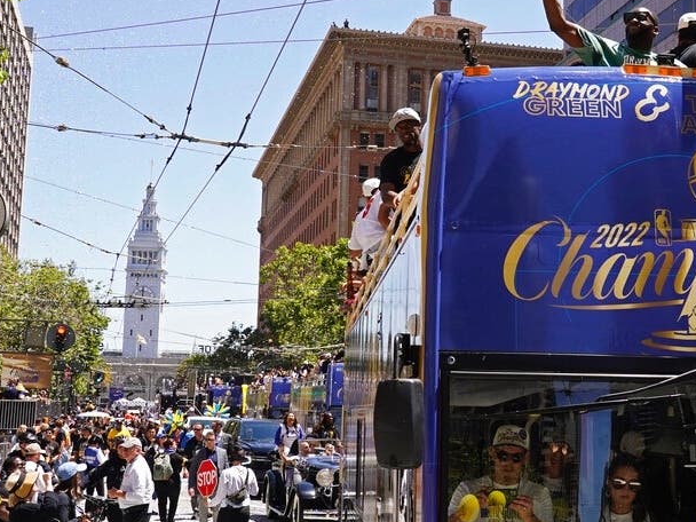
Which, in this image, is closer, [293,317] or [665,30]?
[665,30]

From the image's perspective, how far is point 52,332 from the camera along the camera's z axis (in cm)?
4048

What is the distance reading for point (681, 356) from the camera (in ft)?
16.1

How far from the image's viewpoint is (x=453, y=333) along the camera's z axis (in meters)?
4.88

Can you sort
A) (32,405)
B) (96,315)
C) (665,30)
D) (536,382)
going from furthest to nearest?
(96,315)
(665,30)
(32,405)
(536,382)

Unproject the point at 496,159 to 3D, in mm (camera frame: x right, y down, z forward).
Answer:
(713, -487, 5214)

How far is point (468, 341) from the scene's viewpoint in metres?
4.87

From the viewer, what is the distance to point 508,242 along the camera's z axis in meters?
5.03

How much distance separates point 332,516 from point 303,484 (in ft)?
5.80

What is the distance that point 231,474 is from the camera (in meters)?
13.4

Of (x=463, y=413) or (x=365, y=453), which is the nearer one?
(x=463, y=413)

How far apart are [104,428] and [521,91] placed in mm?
29504

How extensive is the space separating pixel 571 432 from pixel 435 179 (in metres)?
1.34

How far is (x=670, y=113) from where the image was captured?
5395 mm

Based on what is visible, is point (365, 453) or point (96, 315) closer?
point (365, 453)

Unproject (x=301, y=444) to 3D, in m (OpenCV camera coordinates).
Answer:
(-0.91, 3.61, 21.39)

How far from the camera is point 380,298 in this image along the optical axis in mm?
7338

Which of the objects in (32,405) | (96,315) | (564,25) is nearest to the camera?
(564,25)

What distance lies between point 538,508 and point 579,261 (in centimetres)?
114

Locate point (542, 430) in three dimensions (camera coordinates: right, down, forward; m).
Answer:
(0.87, 0.76, 4.83)

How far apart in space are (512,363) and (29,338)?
2127 inches

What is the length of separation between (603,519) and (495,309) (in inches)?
41.0

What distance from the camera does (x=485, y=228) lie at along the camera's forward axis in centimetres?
506
